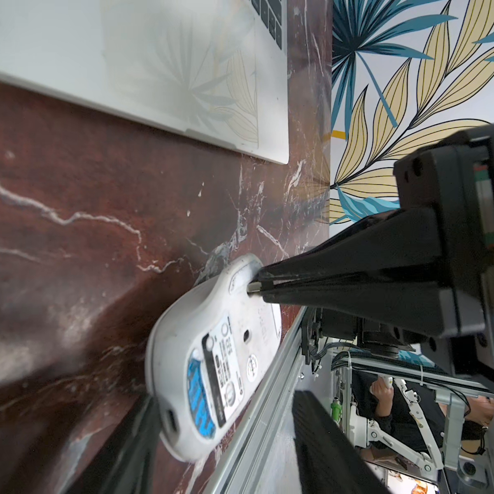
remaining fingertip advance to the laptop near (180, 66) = 81 millimeters
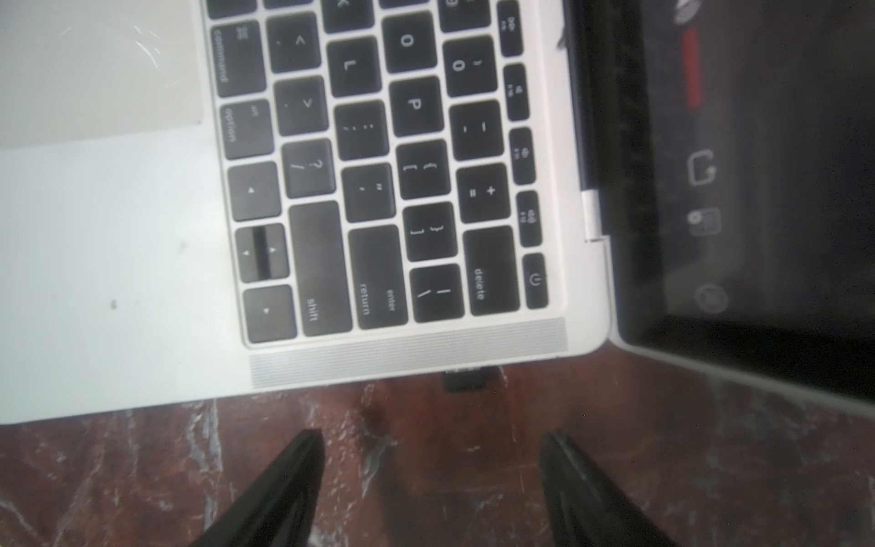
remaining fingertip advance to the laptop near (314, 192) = 38 millimeters
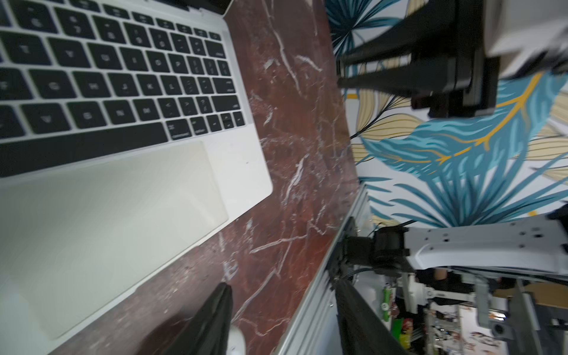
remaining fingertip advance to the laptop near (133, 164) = 80 millimeters
